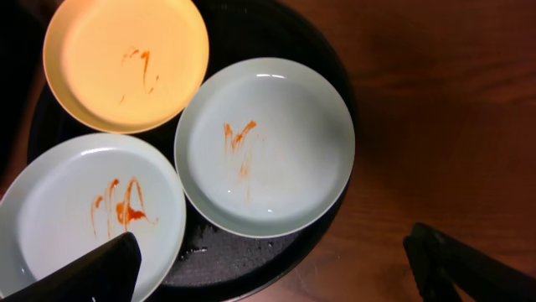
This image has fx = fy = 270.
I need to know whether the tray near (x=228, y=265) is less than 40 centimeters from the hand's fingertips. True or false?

True

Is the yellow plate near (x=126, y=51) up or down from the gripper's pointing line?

Up

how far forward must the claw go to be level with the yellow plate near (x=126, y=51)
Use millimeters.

262 millimeters

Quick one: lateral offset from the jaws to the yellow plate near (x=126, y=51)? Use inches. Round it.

6 inches to the left

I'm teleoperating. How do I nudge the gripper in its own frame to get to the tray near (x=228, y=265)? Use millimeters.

39 millimeters to the left; 153 millimeters down; 132 millimeters forward

